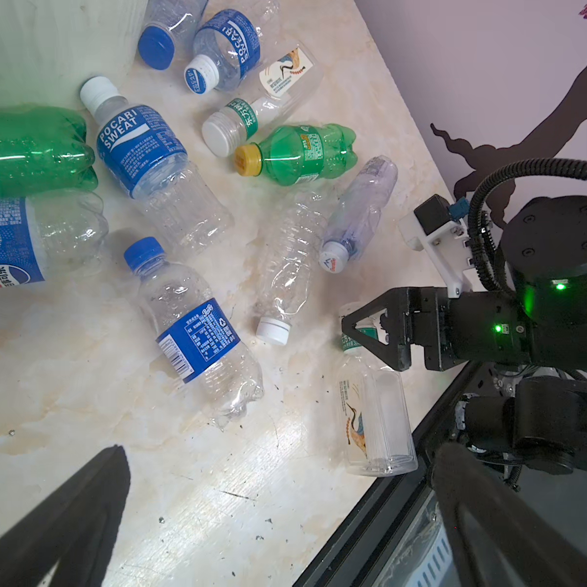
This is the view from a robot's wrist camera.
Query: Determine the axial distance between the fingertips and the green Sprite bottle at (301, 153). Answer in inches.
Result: 12.3 inches or so.
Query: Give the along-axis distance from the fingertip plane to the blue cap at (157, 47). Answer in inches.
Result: The blue cap at (157, 47) is 12.9 inches ahead.
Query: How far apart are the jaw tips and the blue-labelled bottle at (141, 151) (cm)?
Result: My estimate: 24.8 centimetres.
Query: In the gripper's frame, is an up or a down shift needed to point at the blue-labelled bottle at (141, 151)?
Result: You'd move up.
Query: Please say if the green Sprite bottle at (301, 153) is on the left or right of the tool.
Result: Right, no doubt.
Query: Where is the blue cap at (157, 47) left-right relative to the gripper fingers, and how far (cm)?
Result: 11.6 centimetres left, more or less.
